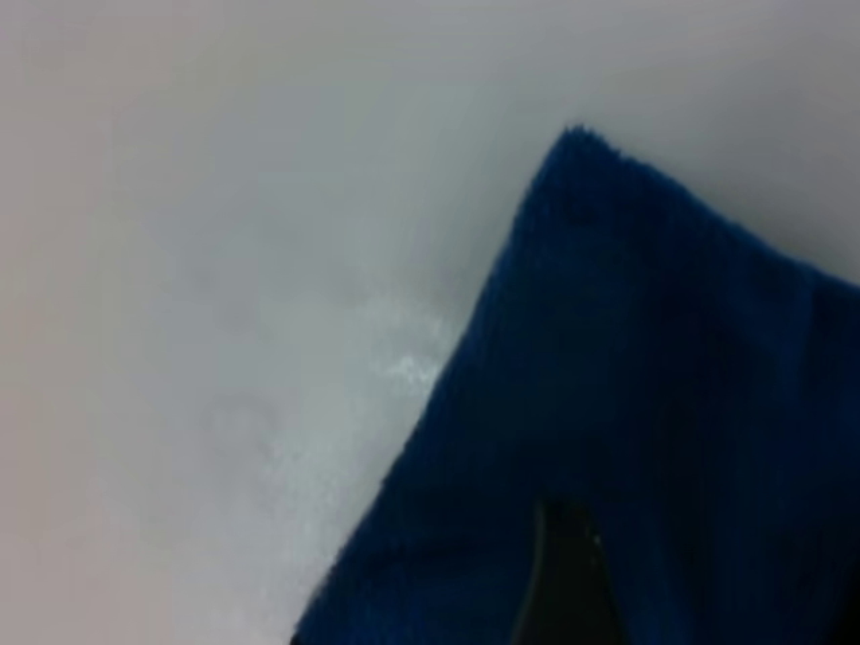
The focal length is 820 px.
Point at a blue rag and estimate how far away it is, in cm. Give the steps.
Position in the image: (652, 370)
Edges: (437, 383), (845, 598)
Apparent size = √((845 − 437)² + (598 − 383)²) = 461 px
True size ≈ 8.9 cm
Distance = focal length × true size ÷ apparent size = 820 × 8.9 ÷ 461 = 15.8 cm
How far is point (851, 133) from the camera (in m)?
0.17
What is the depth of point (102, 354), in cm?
17.3
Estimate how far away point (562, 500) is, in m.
0.16
